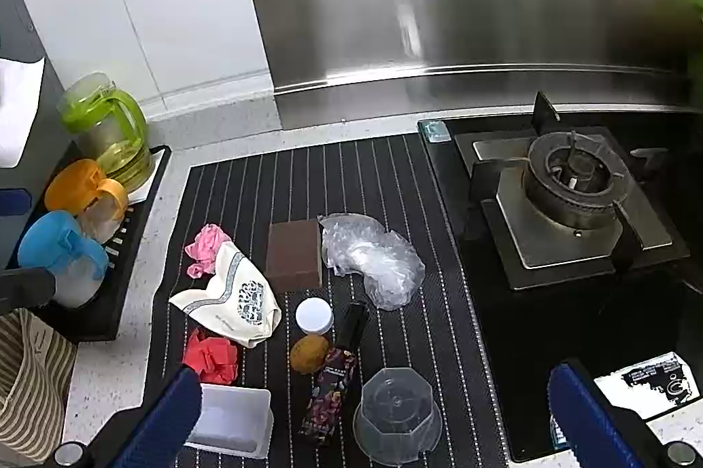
In the frame, the brown box at (x=294, y=242) relative to the green jug is on the right.
the on-screen vertical direction for getting the green jug to the brown box at (x=294, y=242) is down
